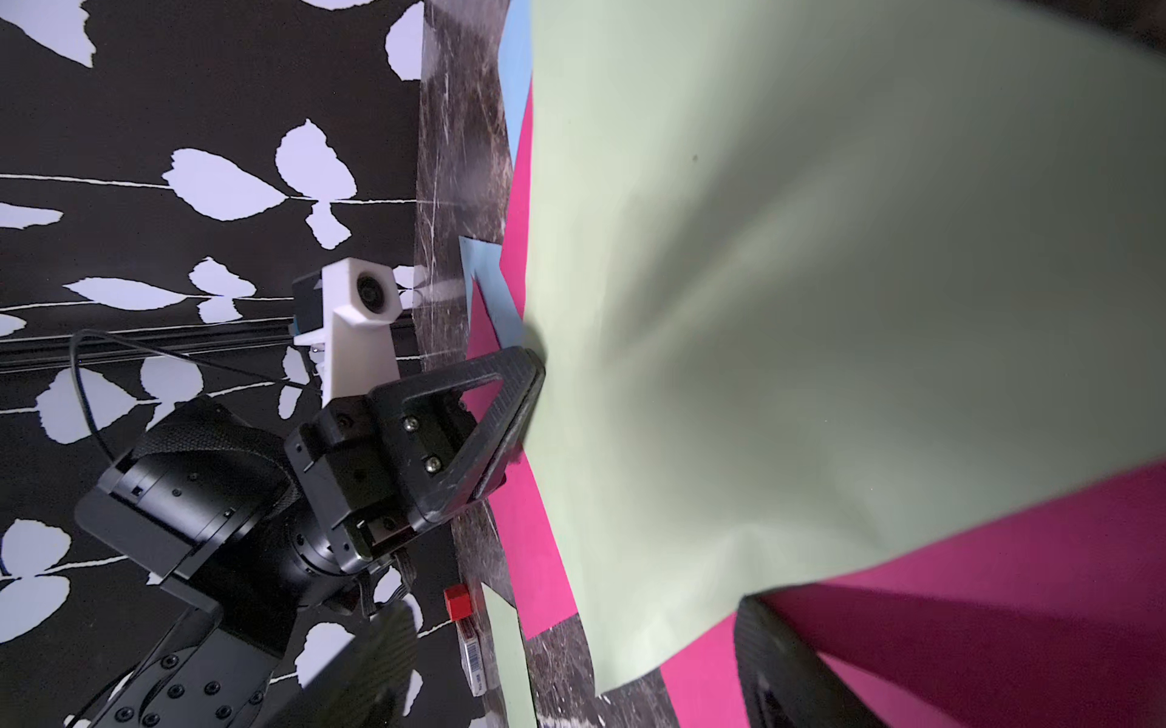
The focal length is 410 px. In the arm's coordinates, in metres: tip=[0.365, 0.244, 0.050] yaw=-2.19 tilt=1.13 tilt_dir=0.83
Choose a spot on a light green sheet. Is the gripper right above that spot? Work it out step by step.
Light green sheet: pixel (848, 261)
Going straight down, the gripper lands at: (701, 556)
Error right in the picture ~ 0.022 m
Error up in the picture ~ 0.074 m
Picture right, in the arm's axes = (cos(yaw), sin(yaw)) = (cos(-2.19), sin(-2.19)) = (-0.580, -0.814)
Picture up, in the arm's axes = (-sin(yaw), cos(yaw)) = (0.814, -0.580)
Move = error right * picture right + error up * picture up = 0.022 * (-0.580, -0.814) + 0.074 * (0.814, -0.580) = (0.047, -0.061) m
Target = tip + move = (0.365, 0.244) + (0.047, -0.061) = (0.412, 0.183) m
Length of the move = sqrt(0.047**2 + (-0.061)**2) = 0.077 m
Lined up (within 0.02 m)? 0.077 >= 0.02, so no
